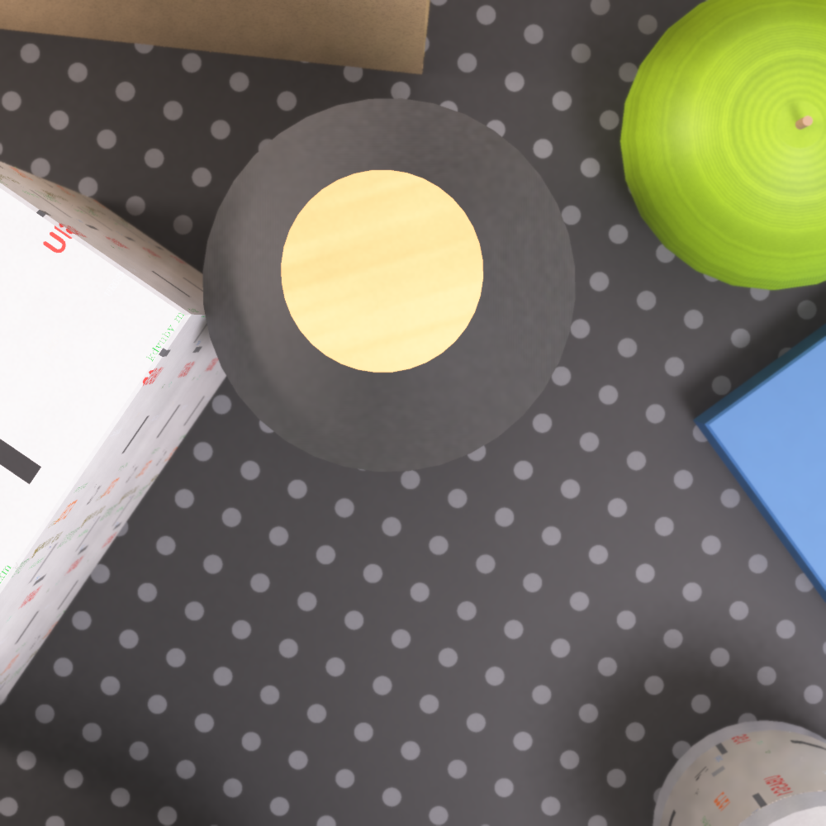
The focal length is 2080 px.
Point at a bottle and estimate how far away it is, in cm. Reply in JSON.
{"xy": [389, 285], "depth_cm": 30.9}
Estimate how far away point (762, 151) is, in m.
0.533
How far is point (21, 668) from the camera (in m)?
0.598
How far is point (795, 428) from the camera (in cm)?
58.5
